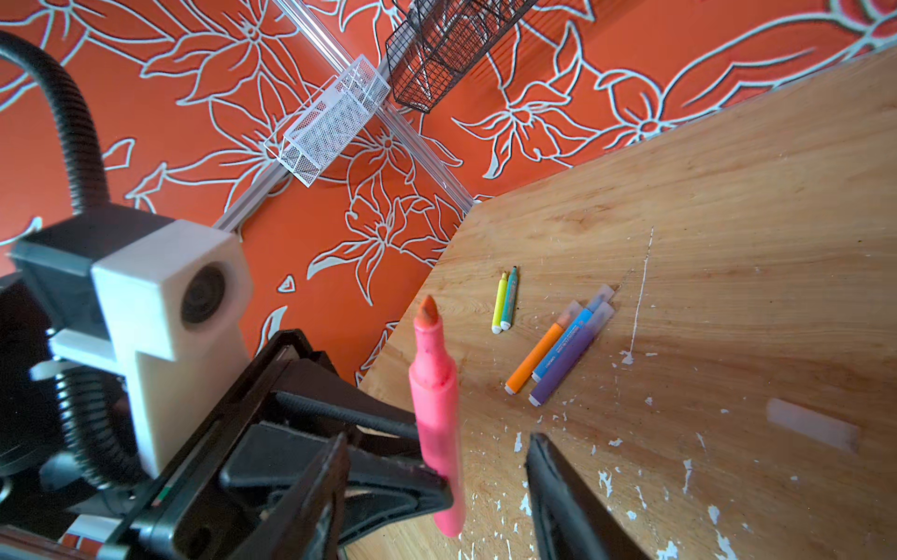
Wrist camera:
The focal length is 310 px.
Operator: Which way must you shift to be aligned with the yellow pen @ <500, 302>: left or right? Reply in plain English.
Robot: Looks like right.
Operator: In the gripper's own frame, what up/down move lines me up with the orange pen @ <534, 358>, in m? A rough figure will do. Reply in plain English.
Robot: For the arm to point straight at the orange pen @ <534, 358>, its up/down shift in the gripper's own frame is 0.17 metres down.
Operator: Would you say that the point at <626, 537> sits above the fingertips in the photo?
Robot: No.
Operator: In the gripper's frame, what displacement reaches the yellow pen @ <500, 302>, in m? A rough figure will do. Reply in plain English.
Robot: You'd move 0.10 metres right, 0.18 metres down and 0.36 metres forward.
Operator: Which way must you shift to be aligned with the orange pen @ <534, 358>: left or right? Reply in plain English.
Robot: Looks like right.
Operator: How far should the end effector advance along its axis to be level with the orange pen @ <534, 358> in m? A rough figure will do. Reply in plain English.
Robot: 0.23 metres forward.
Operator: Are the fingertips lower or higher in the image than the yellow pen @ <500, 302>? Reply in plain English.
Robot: In the image, the fingertips appear lower than the yellow pen @ <500, 302>.
